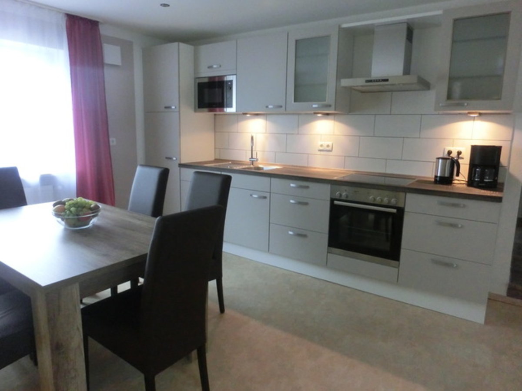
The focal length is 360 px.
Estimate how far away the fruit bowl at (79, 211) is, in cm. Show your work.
Edge pixels: (51, 211), (100, 211)
Real size ≈ 29.9 cm
Size in the image = 100 − 51 = 49 px
Depth = focal length × real size / size in the image = 360 × 29.9 / 49 = 219.7 cm
